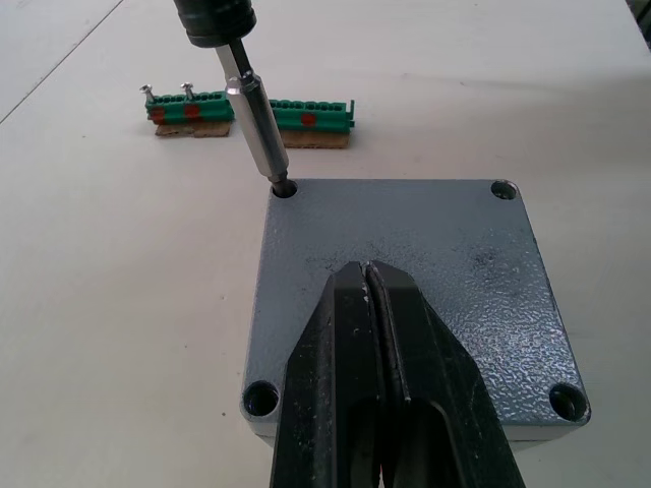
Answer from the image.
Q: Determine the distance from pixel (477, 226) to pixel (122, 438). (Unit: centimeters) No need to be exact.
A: 12
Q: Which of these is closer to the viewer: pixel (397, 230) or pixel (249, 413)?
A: pixel (249, 413)
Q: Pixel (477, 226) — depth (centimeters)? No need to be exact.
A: 11
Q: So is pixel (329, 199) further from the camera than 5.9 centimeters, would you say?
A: Yes.
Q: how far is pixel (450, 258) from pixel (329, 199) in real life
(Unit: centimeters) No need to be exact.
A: 4
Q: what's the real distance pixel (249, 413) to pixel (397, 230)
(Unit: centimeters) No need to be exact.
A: 6
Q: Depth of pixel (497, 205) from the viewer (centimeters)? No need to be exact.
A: 12
